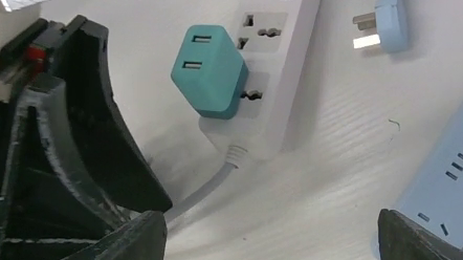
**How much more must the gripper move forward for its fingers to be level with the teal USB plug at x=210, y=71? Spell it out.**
one hundred twenty millimetres

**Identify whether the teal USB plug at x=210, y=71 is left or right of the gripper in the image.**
left

